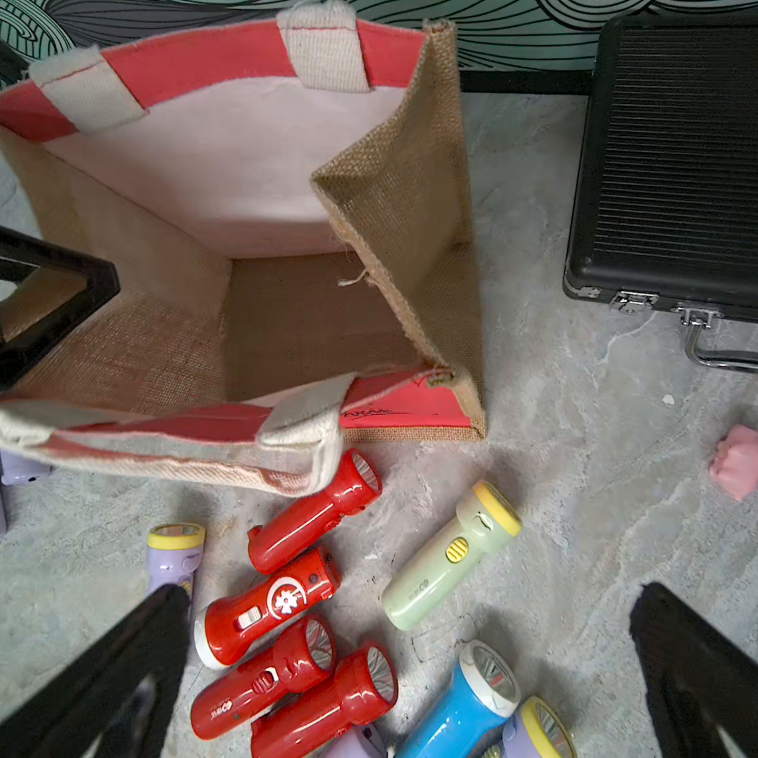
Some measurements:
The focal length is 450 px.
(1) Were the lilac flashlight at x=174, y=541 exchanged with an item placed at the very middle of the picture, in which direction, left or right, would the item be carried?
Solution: left
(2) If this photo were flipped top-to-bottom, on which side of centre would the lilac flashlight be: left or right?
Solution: left
